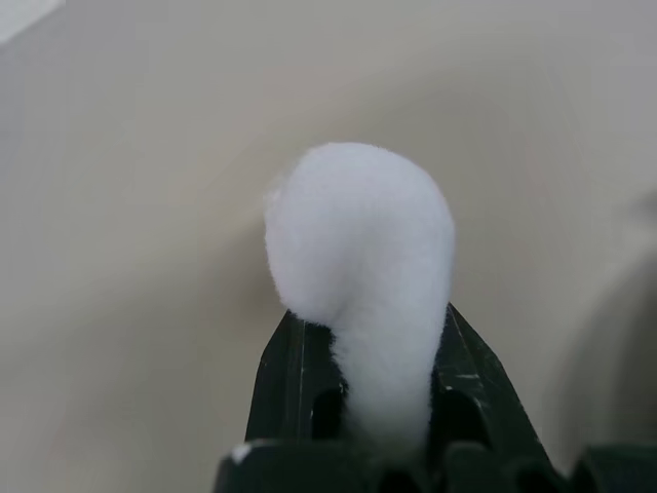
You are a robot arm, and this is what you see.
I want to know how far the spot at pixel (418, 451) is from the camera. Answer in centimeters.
The camera is 6.3cm from the spot at pixel (418, 451).

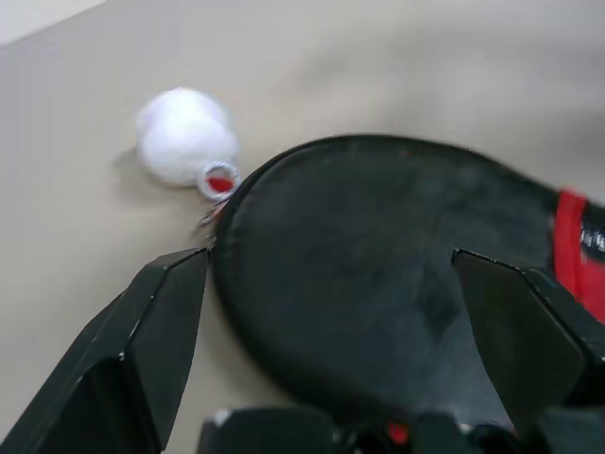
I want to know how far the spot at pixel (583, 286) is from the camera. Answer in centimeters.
The camera is 17.3cm from the spot at pixel (583, 286).

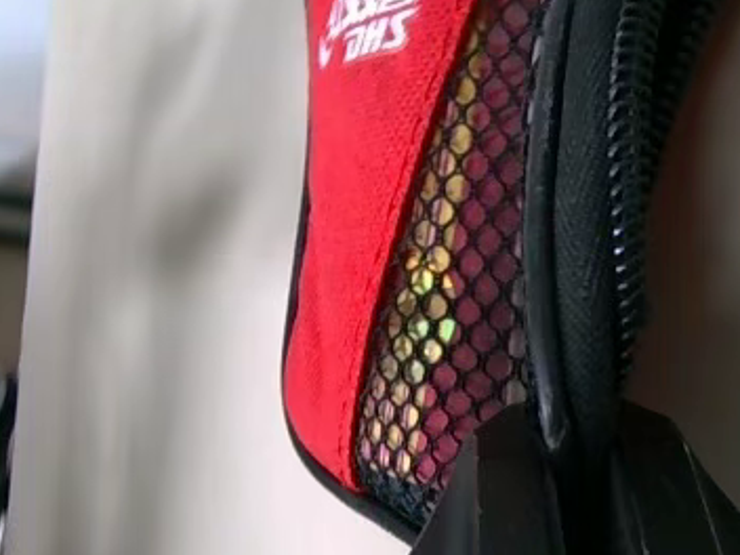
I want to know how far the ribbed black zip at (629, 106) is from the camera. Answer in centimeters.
The camera is 8.3cm from the ribbed black zip at (629, 106).

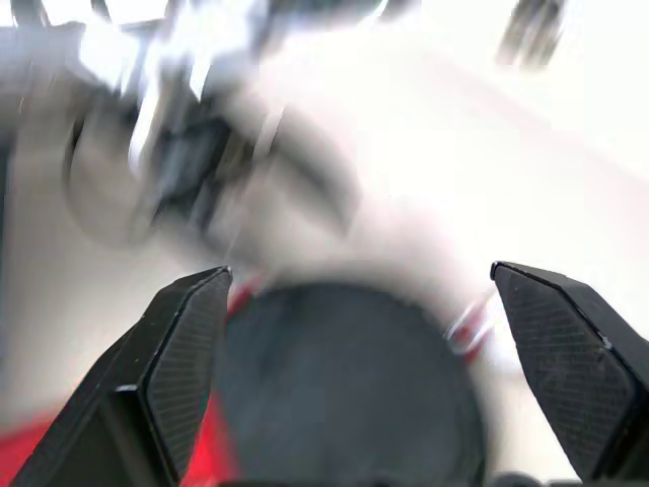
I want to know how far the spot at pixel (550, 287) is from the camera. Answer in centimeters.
The camera is 8.0cm from the spot at pixel (550, 287).

